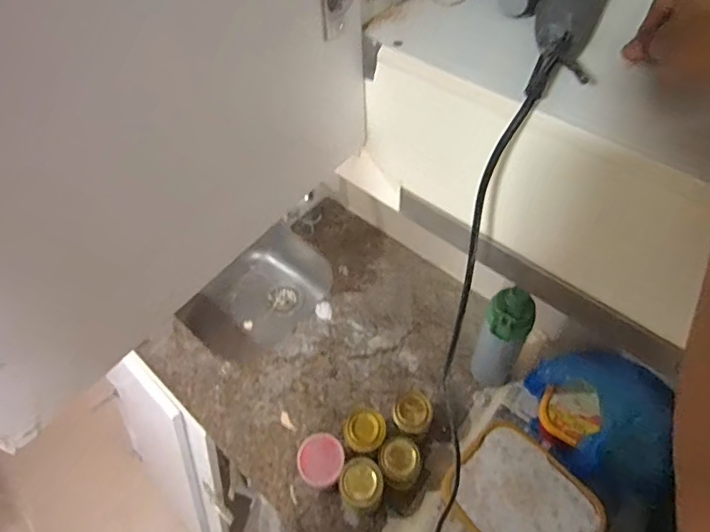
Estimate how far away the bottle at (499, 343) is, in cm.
91.4
